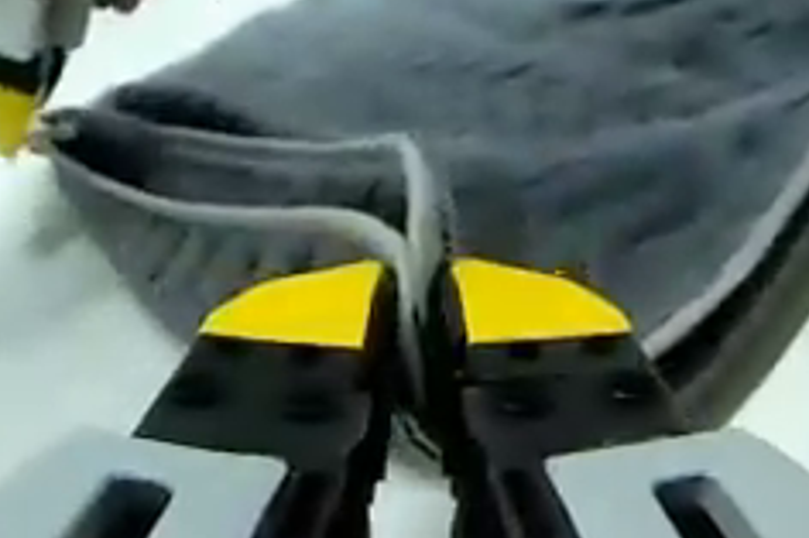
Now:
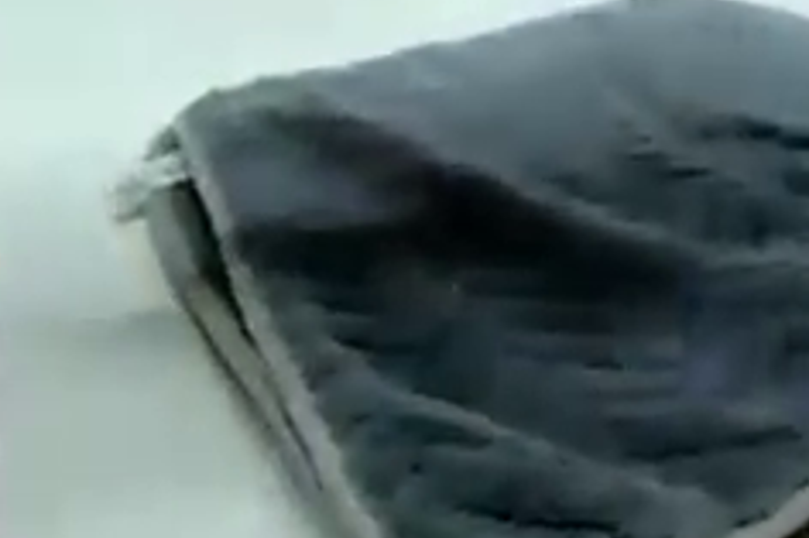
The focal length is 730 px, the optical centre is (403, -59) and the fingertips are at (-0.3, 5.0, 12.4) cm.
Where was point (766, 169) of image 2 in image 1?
[600, 46]
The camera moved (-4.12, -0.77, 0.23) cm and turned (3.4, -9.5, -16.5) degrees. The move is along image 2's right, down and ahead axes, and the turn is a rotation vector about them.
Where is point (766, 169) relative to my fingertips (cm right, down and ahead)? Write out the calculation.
Same point in image 1: (600, 46)
Lens distortion: too large to triangulate
Depth ≈ 23.7 cm
Right of the camera ≈ 13.5 cm
Down from the camera ≈ 8.5 cm
From the fingertips = (right, down, depth) - fingertips = (13.5, 8.5, 23.7) - (-0.3, 5.0, 12.4) = (13.8, 3.5, 11.3) cm
Would closing now pinch that exact spot? no
